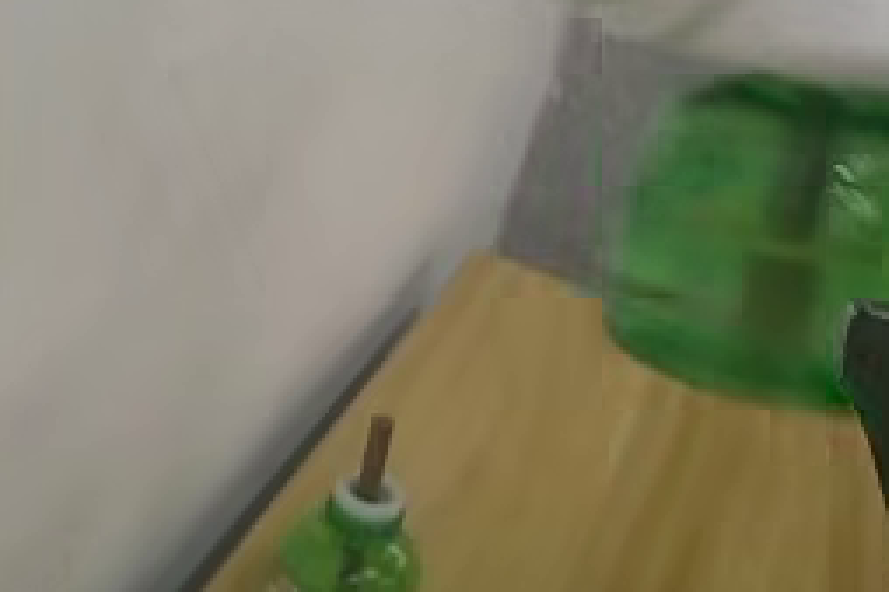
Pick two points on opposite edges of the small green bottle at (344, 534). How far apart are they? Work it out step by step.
Physical size ~ 3.5 cm
Edges: (300, 522), (418, 556)
Size in the image = sqrt((418 - 300)**2 + (556 - 522)**2) = 123 px
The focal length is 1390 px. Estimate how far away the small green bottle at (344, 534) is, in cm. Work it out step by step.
Distance = focal length * physical size / size in the image = 1390 * 3.5 / 123 = 39.6 cm
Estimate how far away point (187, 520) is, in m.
0.436
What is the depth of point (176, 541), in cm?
43.3
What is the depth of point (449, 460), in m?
0.487
